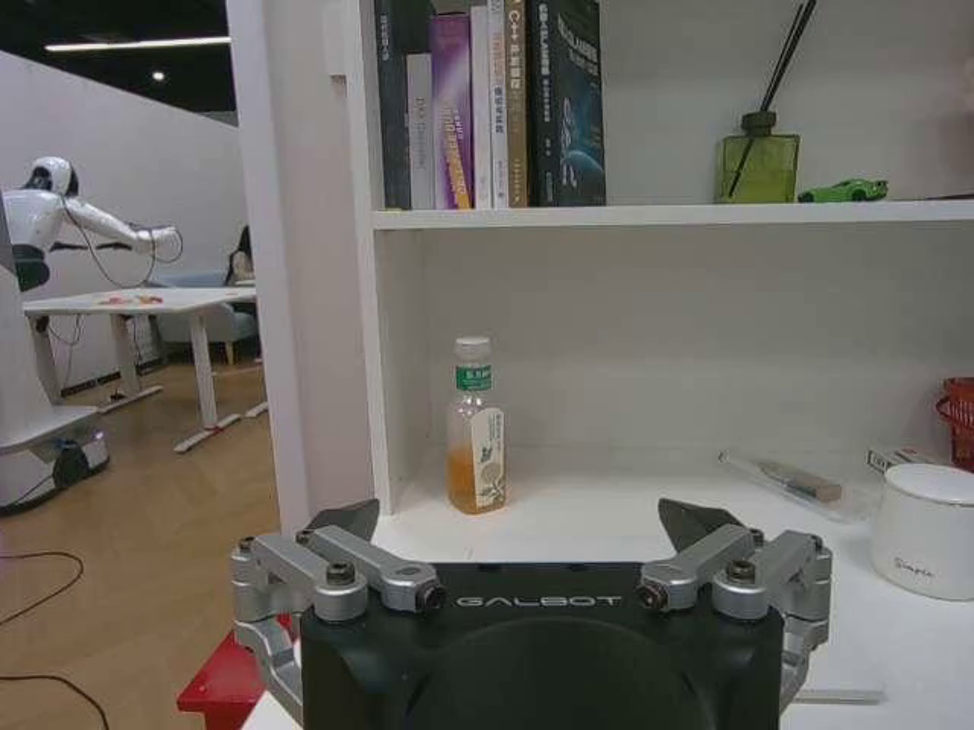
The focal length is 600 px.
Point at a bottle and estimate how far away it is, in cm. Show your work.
Pixel: (475, 425)
Endpoints: (471, 336), (477, 513)
Size in pixels = sqrt((477 - 471)^2 + (513 - 336)^2) = 177 px
Actual size ≈ 20.5 cm
Depth = focal length * actual size / size in pixels = 600 * 20.5 / 177 = 69.5 cm
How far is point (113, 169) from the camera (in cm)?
438.2
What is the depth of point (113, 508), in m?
2.445
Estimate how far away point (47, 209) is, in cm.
259.9
